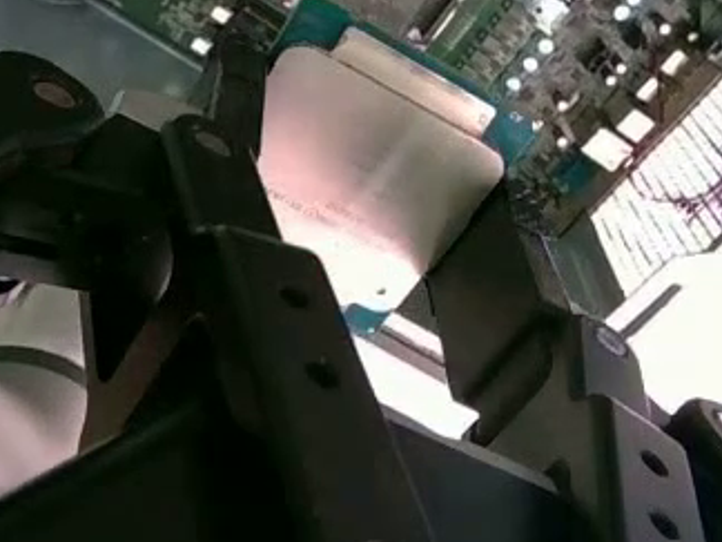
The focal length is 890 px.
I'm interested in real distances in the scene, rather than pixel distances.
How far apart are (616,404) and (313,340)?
0.130 feet

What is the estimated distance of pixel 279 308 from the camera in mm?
83

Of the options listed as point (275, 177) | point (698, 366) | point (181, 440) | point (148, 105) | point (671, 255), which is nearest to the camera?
point (181, 440)

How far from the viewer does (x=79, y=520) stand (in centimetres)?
6.5

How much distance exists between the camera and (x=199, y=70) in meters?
0.469

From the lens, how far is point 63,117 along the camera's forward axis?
0.322ft

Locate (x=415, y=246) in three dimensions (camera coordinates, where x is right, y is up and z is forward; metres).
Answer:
(0.009, 0.004, 0.154)

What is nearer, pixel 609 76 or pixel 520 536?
pixel 520 536

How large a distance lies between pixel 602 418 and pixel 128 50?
1.269 ft

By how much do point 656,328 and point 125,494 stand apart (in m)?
0.374

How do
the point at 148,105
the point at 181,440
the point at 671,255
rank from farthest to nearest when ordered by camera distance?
the point at 671,255 > the point at 148,105 > the point at 181,440

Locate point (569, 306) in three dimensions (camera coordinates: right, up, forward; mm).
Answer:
(30, -5, 130)

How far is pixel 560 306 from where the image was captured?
0.128 m

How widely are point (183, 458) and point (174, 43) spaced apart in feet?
1.397

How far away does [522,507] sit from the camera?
0.290 ft

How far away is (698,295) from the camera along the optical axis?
0.393 metres

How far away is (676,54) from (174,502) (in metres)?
0.449

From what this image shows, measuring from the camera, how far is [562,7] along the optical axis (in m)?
0.462

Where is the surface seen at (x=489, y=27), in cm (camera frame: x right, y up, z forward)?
(6.7, 12.9, 46.6)

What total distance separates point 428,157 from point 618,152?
359 mm

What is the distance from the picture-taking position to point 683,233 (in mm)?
404

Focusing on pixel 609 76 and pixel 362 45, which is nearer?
pixel 362 45
